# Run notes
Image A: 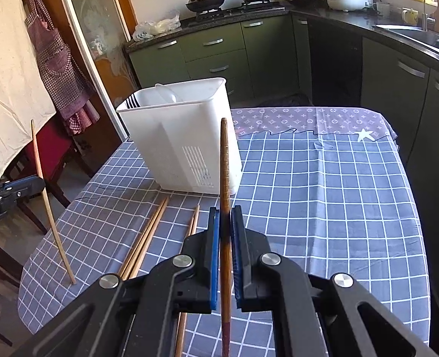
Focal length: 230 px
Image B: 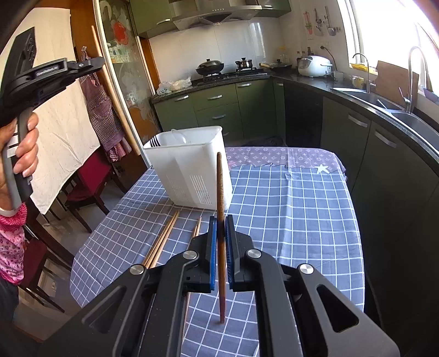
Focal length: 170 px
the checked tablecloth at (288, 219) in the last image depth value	28.9cm
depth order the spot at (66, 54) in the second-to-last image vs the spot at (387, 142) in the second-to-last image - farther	the spot at (66, 54) in the second-to-last image
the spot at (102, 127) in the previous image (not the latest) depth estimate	132.4cm
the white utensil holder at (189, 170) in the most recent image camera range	28.7cm
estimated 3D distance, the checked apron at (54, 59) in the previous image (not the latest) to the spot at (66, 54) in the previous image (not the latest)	7.4cm
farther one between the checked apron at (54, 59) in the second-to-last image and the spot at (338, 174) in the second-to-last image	the checked apron at (54, 59) in the second-to-last image
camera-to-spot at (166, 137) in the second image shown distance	32.2cm
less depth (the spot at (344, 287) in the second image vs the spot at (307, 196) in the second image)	the spot at (344, 287) in the second image
